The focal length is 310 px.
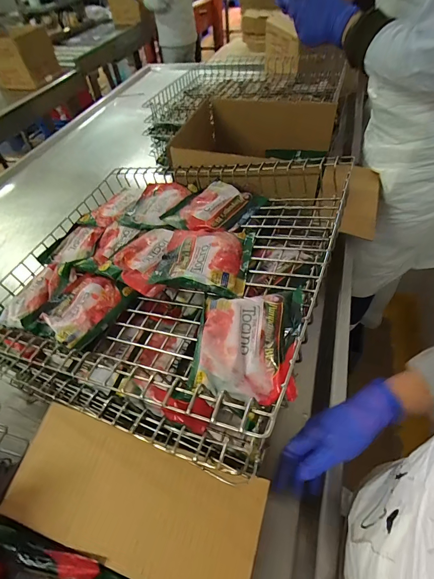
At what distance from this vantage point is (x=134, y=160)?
42.57 inches

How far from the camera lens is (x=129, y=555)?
331 mm

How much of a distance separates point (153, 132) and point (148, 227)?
49.7 cm

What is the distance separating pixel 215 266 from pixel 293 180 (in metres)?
0.270

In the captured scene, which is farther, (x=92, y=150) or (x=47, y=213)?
(x=92, y=150)

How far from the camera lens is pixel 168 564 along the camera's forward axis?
1.058 ft

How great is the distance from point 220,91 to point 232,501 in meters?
1.077

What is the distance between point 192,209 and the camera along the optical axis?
55.7cm

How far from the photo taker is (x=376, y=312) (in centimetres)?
126.3

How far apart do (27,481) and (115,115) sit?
1376 millimetres

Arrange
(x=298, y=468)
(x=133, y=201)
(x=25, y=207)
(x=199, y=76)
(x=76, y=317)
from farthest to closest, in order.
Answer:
(x=199, y=76)
(x=25, y=207)
(x=133, y=201)
(x=76, y=317)
(x=298, y=468)

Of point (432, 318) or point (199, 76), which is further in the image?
point (432, 318)

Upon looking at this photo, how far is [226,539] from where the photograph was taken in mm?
323

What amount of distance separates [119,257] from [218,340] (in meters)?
0.243

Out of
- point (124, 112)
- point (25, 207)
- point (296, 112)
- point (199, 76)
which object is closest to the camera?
point (296, 112)

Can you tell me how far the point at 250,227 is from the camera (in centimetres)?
52.6

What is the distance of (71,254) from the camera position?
22.63 inches

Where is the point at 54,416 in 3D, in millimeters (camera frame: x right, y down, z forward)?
(-209, 163, 405)

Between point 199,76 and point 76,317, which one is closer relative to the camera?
point 76,317

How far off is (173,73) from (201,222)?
4.531 ft

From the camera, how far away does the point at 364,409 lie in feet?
1.205

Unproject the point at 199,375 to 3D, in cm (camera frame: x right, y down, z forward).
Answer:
(-1.8, 8.7, 31.8)

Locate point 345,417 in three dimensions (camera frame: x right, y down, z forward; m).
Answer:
(0.150, 0.150, 0.368)
